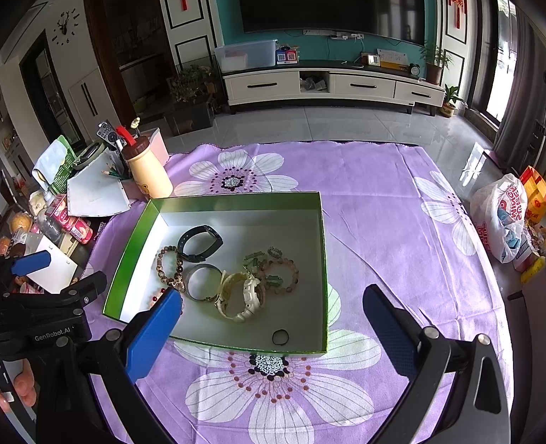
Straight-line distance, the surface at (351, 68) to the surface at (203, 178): 163.7 centimeters.
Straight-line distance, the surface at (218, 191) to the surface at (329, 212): 21.8 centimeters.
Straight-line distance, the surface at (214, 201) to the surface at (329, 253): 18.8 centimeters.
